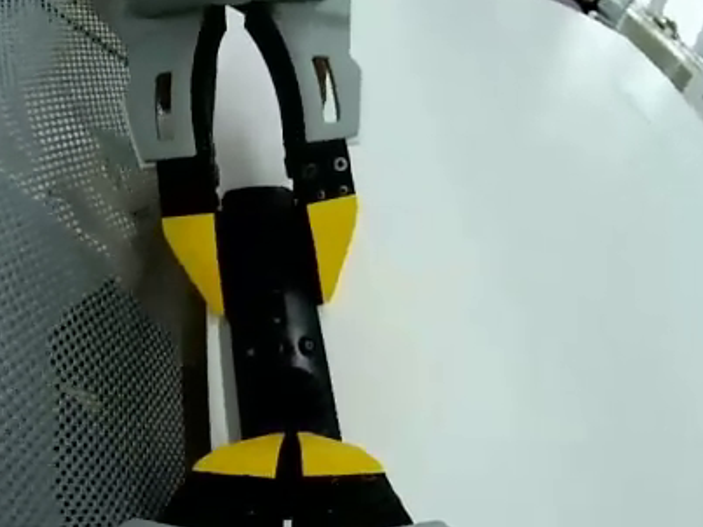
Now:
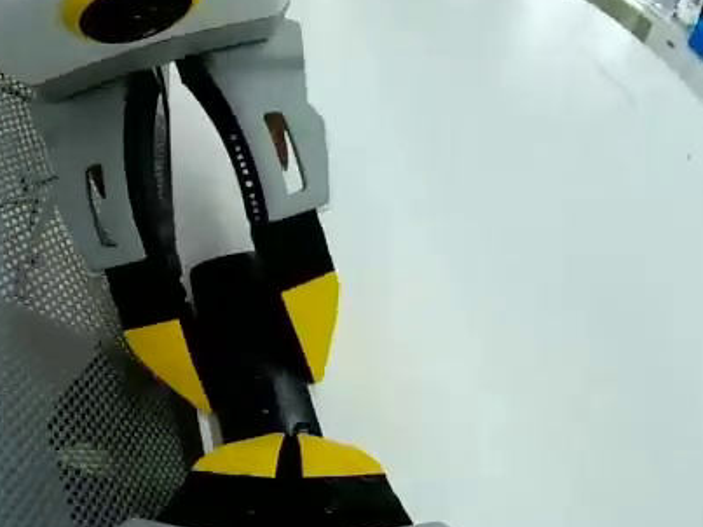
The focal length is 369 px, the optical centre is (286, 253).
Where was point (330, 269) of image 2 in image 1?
[351, 192]
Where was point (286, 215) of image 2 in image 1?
[320, 139]
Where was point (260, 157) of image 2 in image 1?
[305, 90]
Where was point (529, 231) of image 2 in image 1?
[537, 223]
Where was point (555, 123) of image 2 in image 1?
[577, 139]
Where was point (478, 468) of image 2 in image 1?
[464, 426]
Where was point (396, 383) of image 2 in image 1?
[397, 327]
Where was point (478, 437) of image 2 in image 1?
[468, 395]
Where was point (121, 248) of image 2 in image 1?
[175, 143]
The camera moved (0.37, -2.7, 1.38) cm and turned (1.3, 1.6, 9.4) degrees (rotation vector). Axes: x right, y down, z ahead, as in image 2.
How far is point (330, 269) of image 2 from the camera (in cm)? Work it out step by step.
In image 1: (351, 192)
Lens distortion: small
With the camera's turn undone = (351, 192) rotated by (-1.3, -1.6, -9.4) degrees = (330, 192)
Shift in y = 192 − 269 = -77 px
Pixels from centre = 192 − 253 = -61 px
Depth = (focal length × move down − pixels from centre × move ahead) ÷ shift = (369 × (-2.7) − (-61) × 1.38) ÷ (-77) = (-996.3 − (-84.18)) ÷ (-77) = -912.12 ÷ (-77) = 11.8 cm
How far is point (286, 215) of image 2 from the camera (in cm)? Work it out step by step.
In image 1: (320, 139)
Lens distortion: small
With the camera's turn undone = (320, 139) rotated by (-1.3, -1.6, -9.4) degrees = (291, 145)
Shift in y = 145 − 215 = -70 px
Pixels from centre = 145 − 253 = -108 px
Depth = (focal length × move down − pixels from centre × move ahead) ÷ shift = (369 × (-2.7) − (-108) × 1.38) ÷ (-70) = (-996.3 − (-149.04)) ÷ (-70) = -847.26 ÷ (-70) = 12.1 cm
